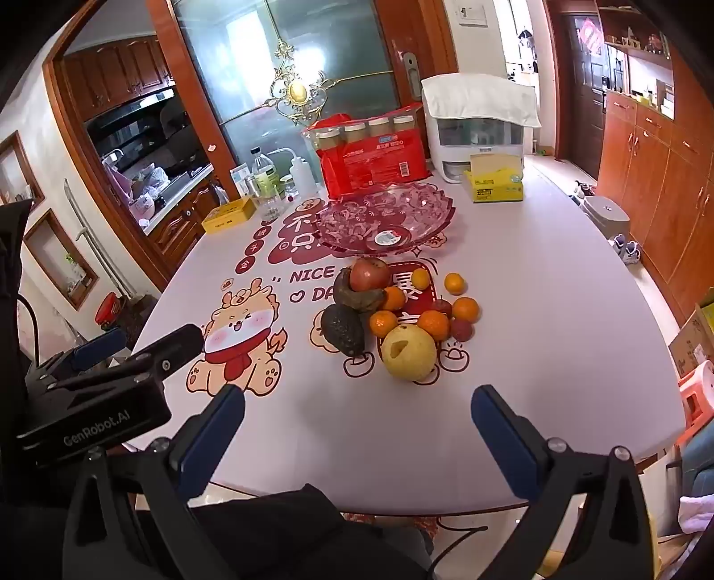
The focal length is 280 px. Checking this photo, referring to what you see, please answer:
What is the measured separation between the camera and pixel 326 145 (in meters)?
0.609

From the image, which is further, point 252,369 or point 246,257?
point 246,257

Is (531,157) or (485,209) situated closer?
(485,209)

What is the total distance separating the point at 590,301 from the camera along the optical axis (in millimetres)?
336

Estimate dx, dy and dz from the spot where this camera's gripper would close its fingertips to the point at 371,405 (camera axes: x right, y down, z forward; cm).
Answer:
(1.7, 9.0, 20.6)

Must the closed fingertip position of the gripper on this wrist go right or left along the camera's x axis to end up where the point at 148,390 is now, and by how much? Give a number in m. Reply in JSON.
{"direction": "left", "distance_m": 0.078}

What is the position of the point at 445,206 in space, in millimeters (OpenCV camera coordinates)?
(169, -195, 484)

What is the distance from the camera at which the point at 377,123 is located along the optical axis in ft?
1.951

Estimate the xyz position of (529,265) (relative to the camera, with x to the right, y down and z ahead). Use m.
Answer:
(0.309, -0.076, 0.418)

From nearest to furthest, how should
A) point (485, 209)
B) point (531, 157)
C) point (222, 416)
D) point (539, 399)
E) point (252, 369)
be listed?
point (222, 416)
point (539, 399)
point (252, 369)
point (485, 209)
point (531, 157)

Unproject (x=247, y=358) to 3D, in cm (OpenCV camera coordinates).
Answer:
(-18.7, 8.7, 43.1)

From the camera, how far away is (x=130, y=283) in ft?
4.201

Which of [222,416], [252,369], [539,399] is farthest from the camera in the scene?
[252,369]

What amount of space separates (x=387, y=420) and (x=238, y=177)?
90.2 cm

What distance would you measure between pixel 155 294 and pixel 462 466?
1.770 m

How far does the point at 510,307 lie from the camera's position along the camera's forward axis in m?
0.375

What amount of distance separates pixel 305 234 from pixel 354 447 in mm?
500

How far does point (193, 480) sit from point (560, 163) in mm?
3632

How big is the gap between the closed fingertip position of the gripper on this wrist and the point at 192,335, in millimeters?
96

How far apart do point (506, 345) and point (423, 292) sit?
6.30 inches

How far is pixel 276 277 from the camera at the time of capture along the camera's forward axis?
0.555m

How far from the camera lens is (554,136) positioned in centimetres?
216.3

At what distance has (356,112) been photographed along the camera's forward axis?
69.6 centimetres

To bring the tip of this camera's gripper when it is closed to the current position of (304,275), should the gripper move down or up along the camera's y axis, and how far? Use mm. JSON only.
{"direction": "up", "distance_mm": 99}

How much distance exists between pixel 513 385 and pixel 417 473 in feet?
0.537

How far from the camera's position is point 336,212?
0.571m

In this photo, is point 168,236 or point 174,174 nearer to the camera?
point 168,236
